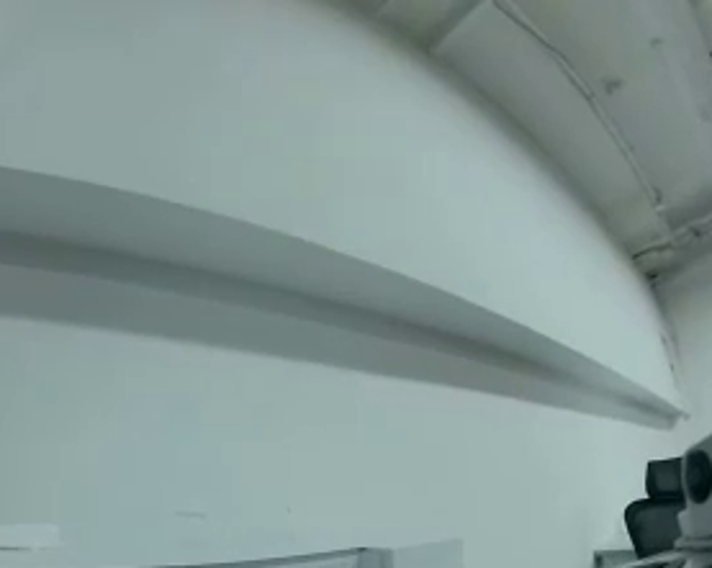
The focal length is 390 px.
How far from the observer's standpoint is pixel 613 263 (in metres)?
2.71

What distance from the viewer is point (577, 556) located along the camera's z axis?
1146 millimetres

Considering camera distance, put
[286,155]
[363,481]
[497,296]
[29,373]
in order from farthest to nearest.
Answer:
[497,296], [286,155], [363,481], [29,373]

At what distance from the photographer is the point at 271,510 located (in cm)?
55.6

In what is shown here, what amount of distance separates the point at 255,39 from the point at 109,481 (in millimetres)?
1077

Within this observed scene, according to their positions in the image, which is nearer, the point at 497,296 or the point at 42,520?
the point at 42,520

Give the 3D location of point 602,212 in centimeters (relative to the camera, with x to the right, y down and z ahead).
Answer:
(211.9, -70.2, 330.3)

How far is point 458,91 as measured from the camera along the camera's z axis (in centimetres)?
193.9

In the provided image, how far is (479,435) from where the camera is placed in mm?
1020

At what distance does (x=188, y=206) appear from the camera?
22.21 inches

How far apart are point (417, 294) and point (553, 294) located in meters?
0.78

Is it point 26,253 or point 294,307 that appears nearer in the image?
point 26,253

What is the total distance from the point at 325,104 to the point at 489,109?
1537 mm

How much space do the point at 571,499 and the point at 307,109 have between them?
153.8 cm

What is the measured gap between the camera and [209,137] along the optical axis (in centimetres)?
66.7

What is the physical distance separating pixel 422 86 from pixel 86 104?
135.1cm

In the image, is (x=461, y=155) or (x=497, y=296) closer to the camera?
(x=497, y=296)

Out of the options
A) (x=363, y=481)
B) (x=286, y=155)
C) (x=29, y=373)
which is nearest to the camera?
(x=29, y=373)

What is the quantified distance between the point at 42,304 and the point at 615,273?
3135 millimetres

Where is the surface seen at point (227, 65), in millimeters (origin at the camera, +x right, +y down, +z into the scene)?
(-260, -498, 827)

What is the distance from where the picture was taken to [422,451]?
0.85 m

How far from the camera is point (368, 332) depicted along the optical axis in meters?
0.91

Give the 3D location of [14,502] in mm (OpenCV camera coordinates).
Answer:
(-443, 260, 325)
